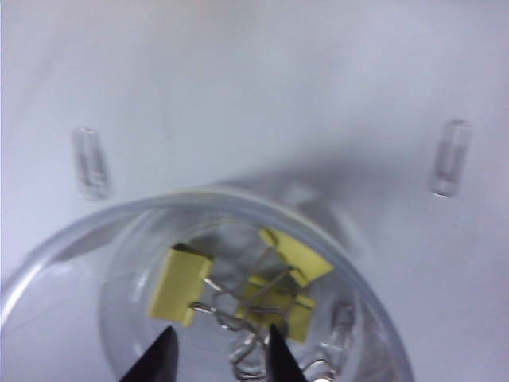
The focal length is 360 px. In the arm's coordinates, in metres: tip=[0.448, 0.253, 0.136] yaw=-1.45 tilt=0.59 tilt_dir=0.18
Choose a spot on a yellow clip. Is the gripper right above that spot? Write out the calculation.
Yellow clip: pixel (179, 288)
Spot straight below the gripper: (239, 294)
Gap right in the image ~ -0.021 m
Gap up in the image ~ 0.004 m
Image right, in the arm's axes = (cos(yaw), sin(yaw)) = (cos(-1.45), sin(-1.45)) = (0.121, -0.993)
Image up, in the arm's axes = (-sin(yaw), cos(yaw)) = (0.993, 0.121)
Move = gap right * image right + gap up * image up = -0.021 * (0.121, -0.993) + 0.004 * (0.993, 0.121) = (0.001, 0.021) m
New position = tip + move = (0.448, 0.253) + (0.001, 0.021) = (0.449, 0.274) m
Distance to move = sqrt(0.001**2 + 0.021**2) = 0.021 m
Lined up (within 0.02 m)? 0.021 >= 0.02, so no
